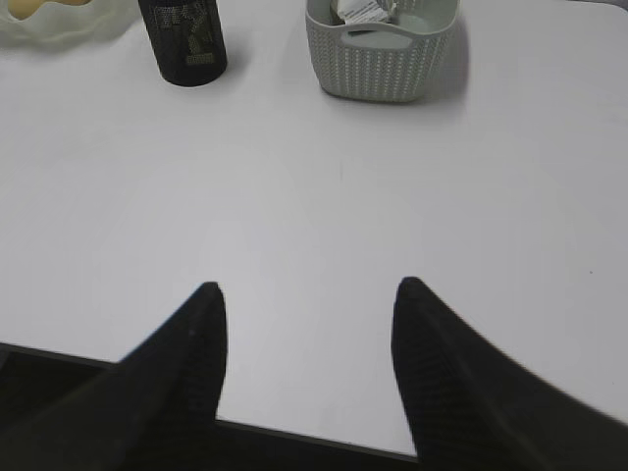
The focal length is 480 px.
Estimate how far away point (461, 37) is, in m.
0.579
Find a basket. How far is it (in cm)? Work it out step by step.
Pixel: (367, 61)
Edges: (310, 51), (445, 51)
Apparent span = 445 - 310 = 135 px
Real span ≈ 13.3 cm
Depth = focal length × real span / apparent span = 480 × 13.3 / 135 = 47.3 cm
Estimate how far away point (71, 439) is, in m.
0.062
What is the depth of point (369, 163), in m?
0.463
